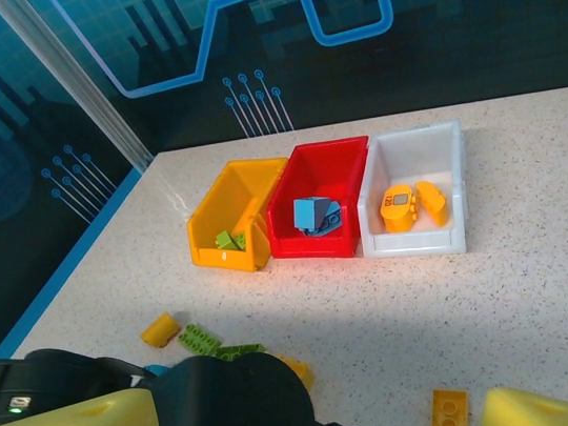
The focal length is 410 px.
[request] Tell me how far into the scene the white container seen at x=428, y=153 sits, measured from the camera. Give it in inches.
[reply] 22.3 in
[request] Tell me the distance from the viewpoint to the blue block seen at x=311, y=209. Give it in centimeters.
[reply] 55.1 cm
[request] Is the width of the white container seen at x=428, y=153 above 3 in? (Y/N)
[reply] Y
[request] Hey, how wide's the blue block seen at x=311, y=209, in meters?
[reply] 0.043 m
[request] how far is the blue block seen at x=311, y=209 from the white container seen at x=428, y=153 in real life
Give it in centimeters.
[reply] 18.1 cm
